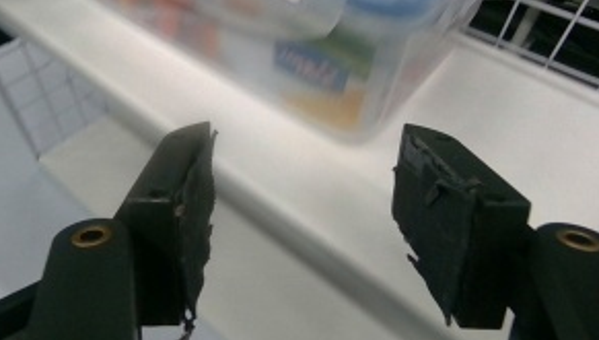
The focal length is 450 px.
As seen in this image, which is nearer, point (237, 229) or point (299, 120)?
point (299, 120)

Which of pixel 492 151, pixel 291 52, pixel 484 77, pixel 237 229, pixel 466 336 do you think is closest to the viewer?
pixel 466 336

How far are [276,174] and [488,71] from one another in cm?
12.8

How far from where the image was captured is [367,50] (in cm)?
14.7

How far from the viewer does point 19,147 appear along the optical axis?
41.0 centimetres

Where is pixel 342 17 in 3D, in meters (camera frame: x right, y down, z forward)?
(0.014, -0.049, 0.142)

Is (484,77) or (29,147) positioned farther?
(29,147)

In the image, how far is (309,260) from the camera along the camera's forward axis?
0.351m

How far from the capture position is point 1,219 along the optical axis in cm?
36.0

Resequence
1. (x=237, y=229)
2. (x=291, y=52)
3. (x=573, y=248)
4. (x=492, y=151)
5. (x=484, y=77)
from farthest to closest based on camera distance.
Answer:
(x=237, y=229) → (x=484, y=77) → (x=492, y=151) → (x=291, y=52) → (x=573, y=248)

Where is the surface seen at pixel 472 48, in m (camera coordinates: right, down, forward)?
(0.089, -0.063, 0.236)

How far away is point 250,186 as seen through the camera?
161 millimetres

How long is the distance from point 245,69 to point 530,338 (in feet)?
0.472

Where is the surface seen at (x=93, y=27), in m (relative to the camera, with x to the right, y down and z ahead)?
(-0.104, -0.072, 0.213)

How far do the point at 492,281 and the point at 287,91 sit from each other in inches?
4.66

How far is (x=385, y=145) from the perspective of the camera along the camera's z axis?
18.4 centimetres

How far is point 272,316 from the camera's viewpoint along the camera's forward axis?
32.3 centimetres

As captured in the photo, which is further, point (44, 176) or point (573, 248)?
point (44, 176)

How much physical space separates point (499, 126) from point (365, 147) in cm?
6.6

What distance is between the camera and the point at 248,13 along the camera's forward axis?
163 mm

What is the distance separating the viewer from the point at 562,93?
220mm

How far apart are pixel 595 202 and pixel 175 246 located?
0.174 m
